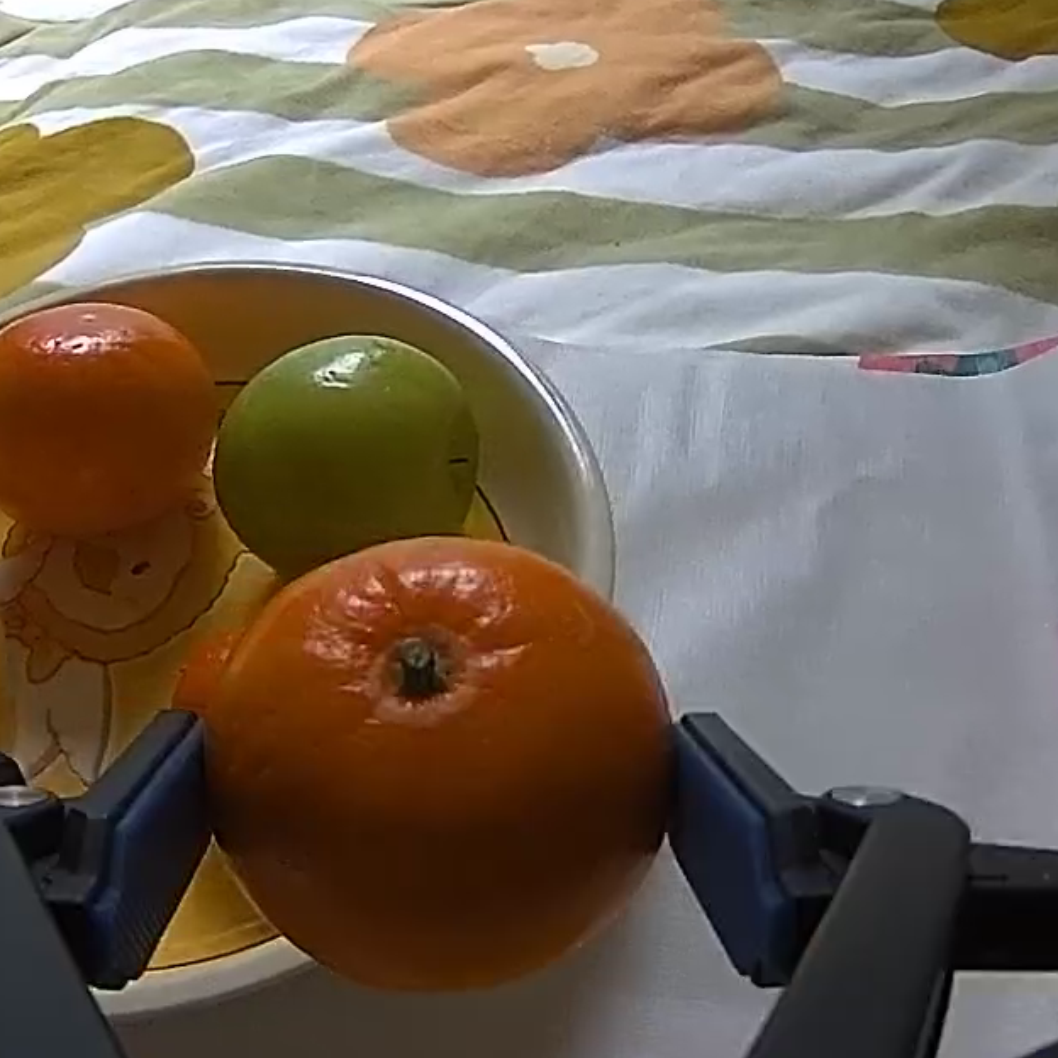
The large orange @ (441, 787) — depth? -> about 11.8 cm
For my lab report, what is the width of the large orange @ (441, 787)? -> about 4.9 cm
